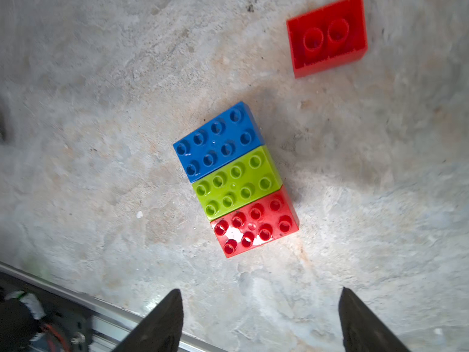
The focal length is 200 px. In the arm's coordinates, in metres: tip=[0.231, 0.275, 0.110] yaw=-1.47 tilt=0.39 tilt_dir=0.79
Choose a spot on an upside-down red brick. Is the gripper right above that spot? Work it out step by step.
Upside-down red brick: at (326, 34)
Where the gripper would land: (280, 237)
Offset right in the image ~ 0.027 m
Offset up in the image ~ 0.135 m
Image right, in the arm's axes = (cos(yaw), sin(yaw)) = (cos(-1.47), sin(-1.47)) = (0.101, -0.995)
Image up, in the arm's axes = (-sin(yaw), cos(yaw)) = (0.995, 0.101)
Move = offset right * image right + offset up * image up = 0.027 * (0.101, -0.995) + 0.135 * (0.995, 0.101) = (0.137, -0.013) m
Goal = tip + move = (0.231, 0.275) + (0.137, -0.013) = (0.368, 0.262) m
Length of the move = sqrt(0.137**2 + (-0.013)**2) = 0.138 m
Lined up (within 0.02 m)? 0.138 >= 0.02, so no
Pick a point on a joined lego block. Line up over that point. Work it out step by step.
Joined lego block: at (235, 179)
Where the gripper would land: (280, 237)
Offset right in the image ~ -0.035 m
Offset up in the image ~ 0.040 m
Image right, in the arm's axes = (cos(yaw), sin(yaw)) = (cos(-1.47), sin(-1.47)) = (0.101, -0.995)
Image up, in the arm's axes = (-sin(yaw), cos(yaw)) = (0.995, 0.101)
Move = offset right * image right + offset up * image up = -0.035 * (0.101, -0.995) + 0.040 * (0.995, 0.101) = (0.036, 0.039) m
Goal = tip + move = (0.231, 0.275) + (0.036, 0.039) = (0.267, 0.314) m
Length of the move = sqrt(0.036**2 + 0.039**2) = 0.053 m
Lined up before the move (within 0.02 m)? 0.053 >= 0.02, so no
